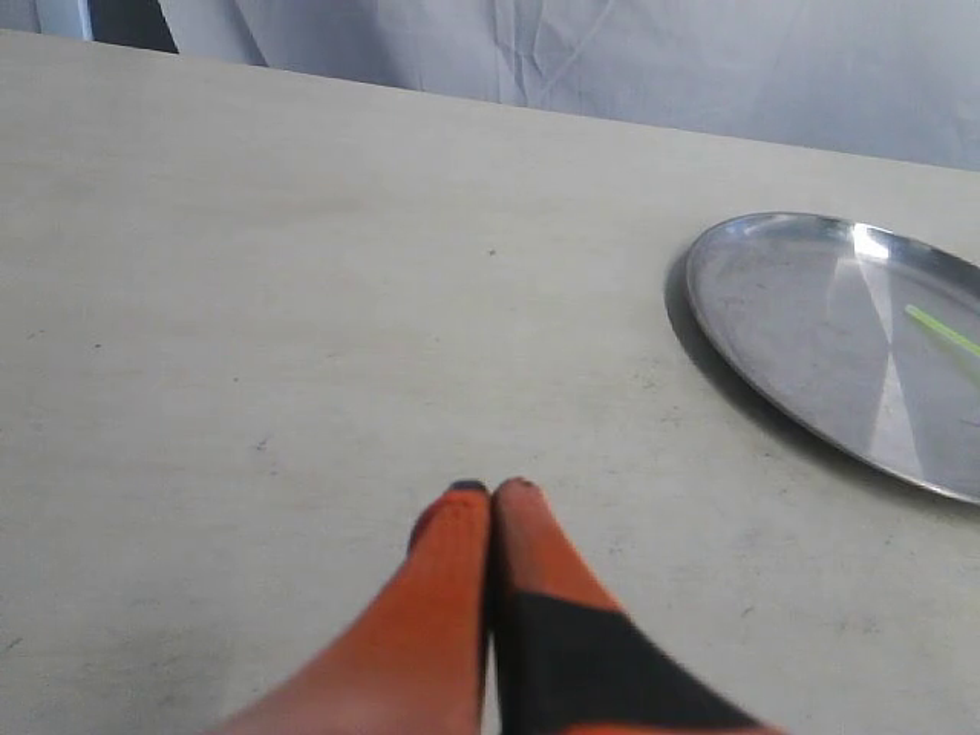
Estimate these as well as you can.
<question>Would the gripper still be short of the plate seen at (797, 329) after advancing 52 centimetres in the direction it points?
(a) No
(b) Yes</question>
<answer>a</answer>
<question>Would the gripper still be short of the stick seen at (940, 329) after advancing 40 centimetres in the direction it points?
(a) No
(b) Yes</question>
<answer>a</answer>
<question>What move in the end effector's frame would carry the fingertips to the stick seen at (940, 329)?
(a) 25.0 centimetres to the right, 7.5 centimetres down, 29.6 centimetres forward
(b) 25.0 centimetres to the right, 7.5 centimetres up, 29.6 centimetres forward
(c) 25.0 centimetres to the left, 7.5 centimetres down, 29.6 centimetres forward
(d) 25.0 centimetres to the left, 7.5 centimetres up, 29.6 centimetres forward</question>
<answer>a</answer>
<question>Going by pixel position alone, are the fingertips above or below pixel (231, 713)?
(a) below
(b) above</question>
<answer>b</answer>
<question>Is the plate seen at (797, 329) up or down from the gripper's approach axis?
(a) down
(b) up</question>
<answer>a</answer>
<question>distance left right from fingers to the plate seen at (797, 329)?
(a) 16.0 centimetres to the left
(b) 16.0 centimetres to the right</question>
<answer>b</answer>
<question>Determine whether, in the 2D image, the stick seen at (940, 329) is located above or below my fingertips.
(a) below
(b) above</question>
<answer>b</answer>
